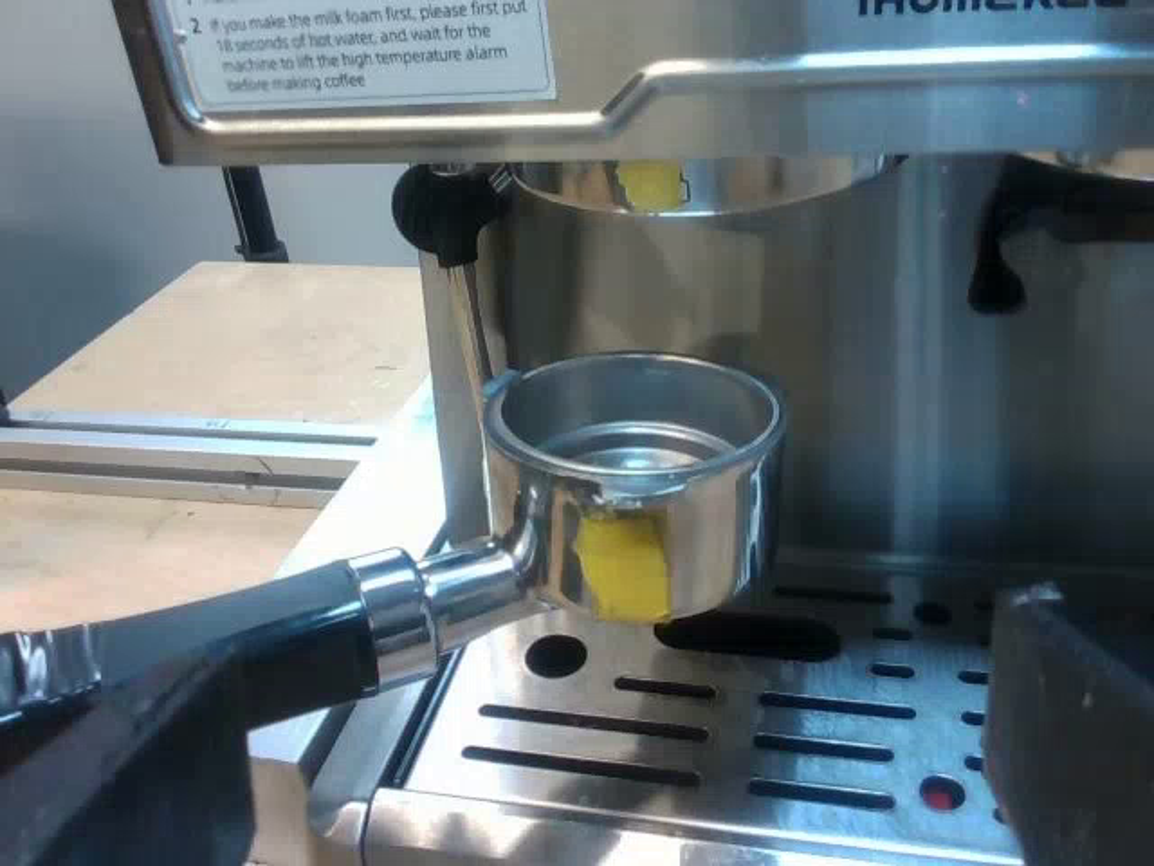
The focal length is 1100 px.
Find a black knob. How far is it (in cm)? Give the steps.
Position in the image: (444, 208)
Opposite edges: (393, 211), (488, 222)
Size in pixels = √((488 - 393)² + (222 - 211)²) = 96 px
Physical size ≈ 2.8 cm
Distance from the camera = focal length × physical size / size in pixels = 1100 × 2.8 / 96 = 32.1 cm
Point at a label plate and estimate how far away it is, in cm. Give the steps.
Position in the image: (361, 55)
Opposite edges: (163, 60), (552, 60)
Size in pixels = 552 - 163 = 389 px
Physical size ≈ 7.4 cm
Distance from the camera = focal length × physical size / size in pixels = 1100 × 7.4 / 389 = 20.9 cm
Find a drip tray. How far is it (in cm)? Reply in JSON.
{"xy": [722, 740], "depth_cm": 30.0}
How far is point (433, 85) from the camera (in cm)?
19.6
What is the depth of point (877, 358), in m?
0.325
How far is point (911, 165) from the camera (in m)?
0.296
